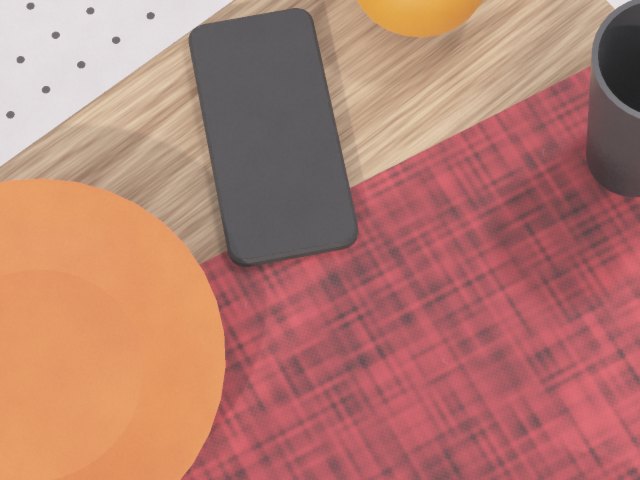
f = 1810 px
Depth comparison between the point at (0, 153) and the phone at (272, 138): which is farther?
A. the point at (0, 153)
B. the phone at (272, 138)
A
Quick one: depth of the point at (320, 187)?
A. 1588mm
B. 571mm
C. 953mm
C
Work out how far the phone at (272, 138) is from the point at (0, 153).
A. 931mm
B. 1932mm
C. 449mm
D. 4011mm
A
